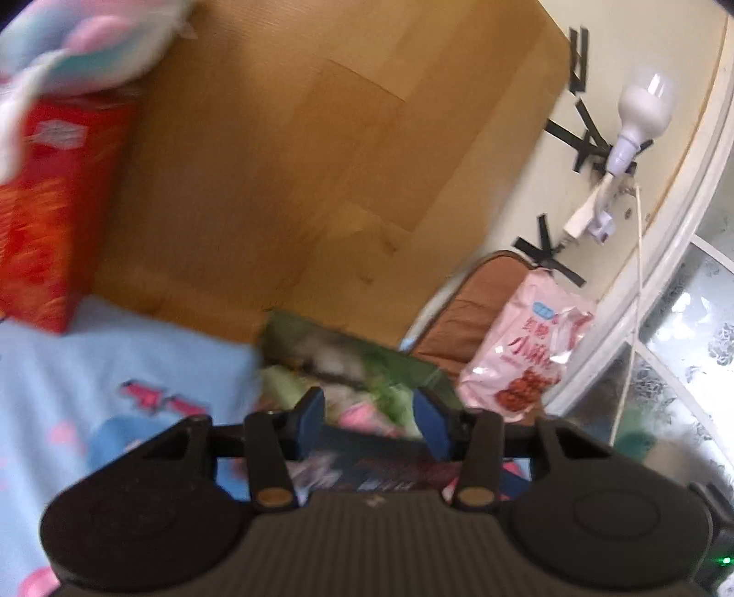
- Does the spot at (288, 54) appear deeper in the image than the spot at (191, 526)?
- yep
- does the spot at (233, 465) exceed 50 cm in distance from the camera
- nope
- How far apart are the spot at (462, 285) and the spot at (288, 54) in real space, point to point?
- 35.0 cm
- Tell me the distance from the viewpoint to the spot at (633, 293).
- 56.3 cm
- Work out how far the spot at (462, 285) is from the camera's viewpoint.
- 45.1 cm
- Who's closer to the camera, the spot at (281, 494) or the spot at (599, 380)?
- the spot at (281, 494)
